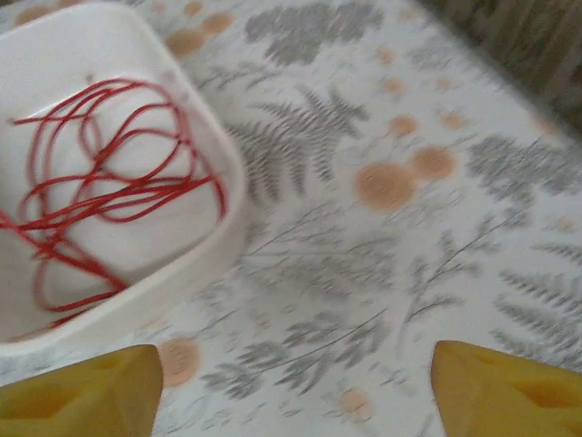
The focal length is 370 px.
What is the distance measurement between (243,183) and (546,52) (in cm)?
29.3

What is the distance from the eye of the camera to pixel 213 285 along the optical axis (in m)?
0.24

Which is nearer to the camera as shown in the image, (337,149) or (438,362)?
(438,362)

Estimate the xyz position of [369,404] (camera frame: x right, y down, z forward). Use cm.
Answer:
(4.2, 10.0, 19.7)

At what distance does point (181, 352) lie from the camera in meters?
0.22

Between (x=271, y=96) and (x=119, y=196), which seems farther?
(x=271, y=96)

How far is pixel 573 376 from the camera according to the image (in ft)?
0.23

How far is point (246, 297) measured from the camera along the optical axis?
23.1cm

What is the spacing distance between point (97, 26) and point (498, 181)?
323mm

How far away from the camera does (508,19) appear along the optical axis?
1.088 ft

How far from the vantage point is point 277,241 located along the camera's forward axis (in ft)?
0.81

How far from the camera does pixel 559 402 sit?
70mm

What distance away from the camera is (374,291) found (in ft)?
0.74

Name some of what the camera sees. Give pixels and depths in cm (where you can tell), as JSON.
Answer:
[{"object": "white tray", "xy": [218, 236], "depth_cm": 18.8}, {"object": "red cable", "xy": [104, 196]}]

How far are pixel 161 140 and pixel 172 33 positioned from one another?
0.13 m

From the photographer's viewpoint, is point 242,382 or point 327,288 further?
point 327,288

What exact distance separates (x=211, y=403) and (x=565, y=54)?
366 mm

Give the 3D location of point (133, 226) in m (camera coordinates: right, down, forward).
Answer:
(-0.110, 0.005, 0.261)
